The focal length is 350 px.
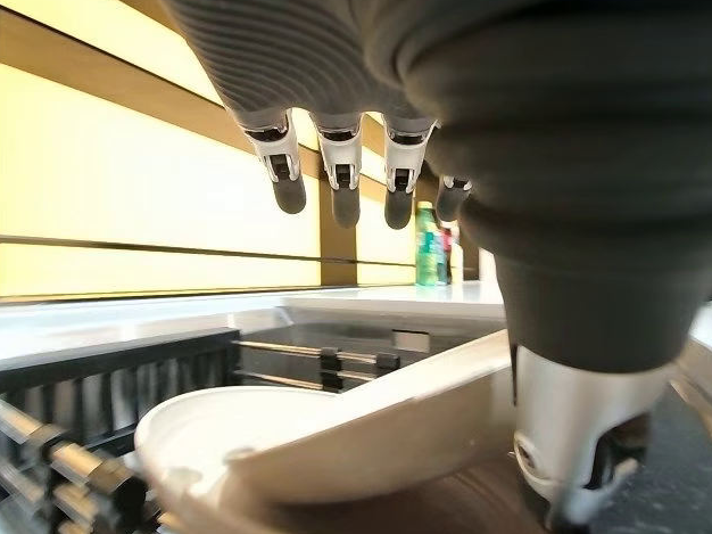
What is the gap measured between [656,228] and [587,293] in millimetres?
14

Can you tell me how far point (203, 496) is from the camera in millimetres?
132

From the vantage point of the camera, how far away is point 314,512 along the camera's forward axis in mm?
140

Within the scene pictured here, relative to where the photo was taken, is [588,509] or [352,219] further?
[352,219]

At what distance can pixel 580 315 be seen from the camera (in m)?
0.062

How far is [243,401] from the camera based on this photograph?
0.774 ft

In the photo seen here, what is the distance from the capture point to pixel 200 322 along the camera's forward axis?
1.457 feet

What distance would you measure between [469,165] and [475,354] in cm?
8.7

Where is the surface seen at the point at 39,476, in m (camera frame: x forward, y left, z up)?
(0.173, 0.159, -0.105)

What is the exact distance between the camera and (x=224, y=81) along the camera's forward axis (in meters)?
0.091

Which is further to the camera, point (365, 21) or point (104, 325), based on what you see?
point (104, 325)

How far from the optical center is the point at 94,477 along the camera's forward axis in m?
0.147

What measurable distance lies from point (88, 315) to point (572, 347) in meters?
0.447

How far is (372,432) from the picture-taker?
0.121 metres

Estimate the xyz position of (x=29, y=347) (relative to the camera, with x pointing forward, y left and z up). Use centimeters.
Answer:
(31.3, 28.8, -7.1)

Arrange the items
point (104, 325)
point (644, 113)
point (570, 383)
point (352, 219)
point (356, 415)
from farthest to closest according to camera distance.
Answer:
1. point (104, 325)
2. point (352, 219)
3. point (356, 415)
4. point (570, 383)
5. point (644, 113)

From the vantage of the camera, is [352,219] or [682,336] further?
[352,219]

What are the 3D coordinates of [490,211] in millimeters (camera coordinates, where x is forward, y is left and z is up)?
(66, -25, 10)

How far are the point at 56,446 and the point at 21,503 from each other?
0.067 m

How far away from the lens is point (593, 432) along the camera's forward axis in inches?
2.75

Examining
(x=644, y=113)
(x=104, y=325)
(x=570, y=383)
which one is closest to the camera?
(x=644, y=113)

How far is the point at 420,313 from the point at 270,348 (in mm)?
191

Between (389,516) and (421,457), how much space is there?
2.11 inches
